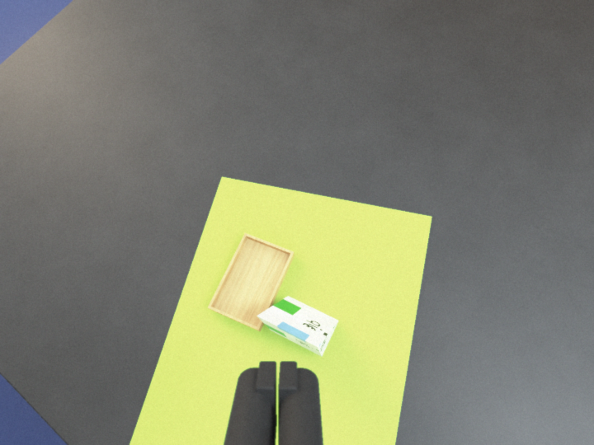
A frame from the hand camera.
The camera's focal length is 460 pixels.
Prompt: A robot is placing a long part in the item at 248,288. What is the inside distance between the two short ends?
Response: 77 millimeters

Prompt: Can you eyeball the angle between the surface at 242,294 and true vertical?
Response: 90°

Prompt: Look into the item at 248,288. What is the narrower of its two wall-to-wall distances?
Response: 49 millimeters

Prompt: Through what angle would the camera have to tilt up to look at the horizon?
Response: 68°

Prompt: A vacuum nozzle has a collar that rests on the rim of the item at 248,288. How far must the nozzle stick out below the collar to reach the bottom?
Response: 8 millimeters

